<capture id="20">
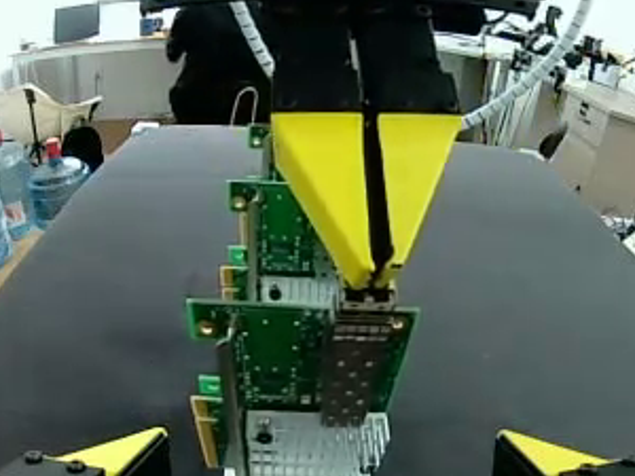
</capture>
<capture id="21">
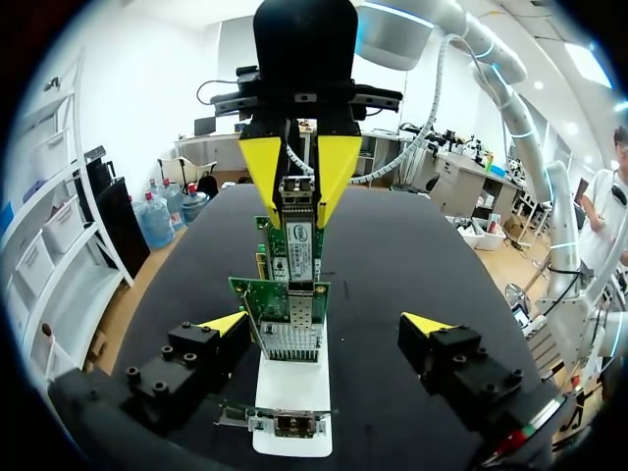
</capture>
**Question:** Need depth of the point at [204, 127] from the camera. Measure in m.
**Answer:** 1.989 m

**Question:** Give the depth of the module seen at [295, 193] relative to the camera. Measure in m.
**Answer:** 0.104 m

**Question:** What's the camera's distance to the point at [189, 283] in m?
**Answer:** 0.290 m

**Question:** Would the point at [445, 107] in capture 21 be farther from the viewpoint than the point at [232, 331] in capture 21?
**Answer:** yes

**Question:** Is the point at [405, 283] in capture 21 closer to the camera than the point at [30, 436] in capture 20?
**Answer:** no

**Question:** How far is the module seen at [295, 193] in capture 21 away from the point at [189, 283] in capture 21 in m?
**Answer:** 0.298 m

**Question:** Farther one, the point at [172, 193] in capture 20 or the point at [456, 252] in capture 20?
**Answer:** the point at [172, 193] in capture 20

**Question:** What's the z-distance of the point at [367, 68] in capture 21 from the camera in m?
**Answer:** 2.029 m

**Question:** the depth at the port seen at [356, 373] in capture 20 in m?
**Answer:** 0.118 m

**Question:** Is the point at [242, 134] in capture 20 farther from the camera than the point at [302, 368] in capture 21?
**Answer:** yes

